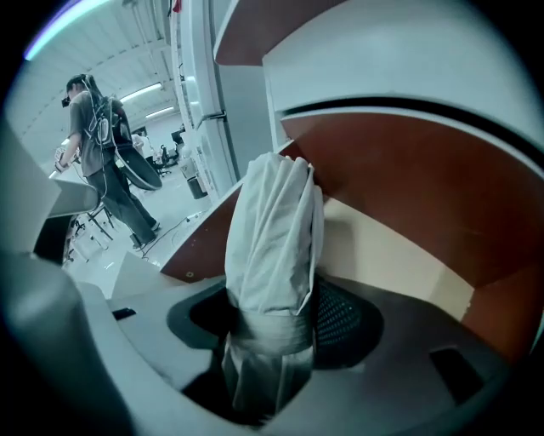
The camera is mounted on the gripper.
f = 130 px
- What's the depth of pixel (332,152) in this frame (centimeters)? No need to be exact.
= 13
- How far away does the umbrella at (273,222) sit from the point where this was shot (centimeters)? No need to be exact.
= 8
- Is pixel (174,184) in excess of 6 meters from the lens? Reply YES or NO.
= NO.
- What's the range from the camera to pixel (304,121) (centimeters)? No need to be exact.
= 12
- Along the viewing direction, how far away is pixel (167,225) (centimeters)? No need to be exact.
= 120
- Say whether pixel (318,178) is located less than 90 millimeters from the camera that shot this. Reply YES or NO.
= NO.
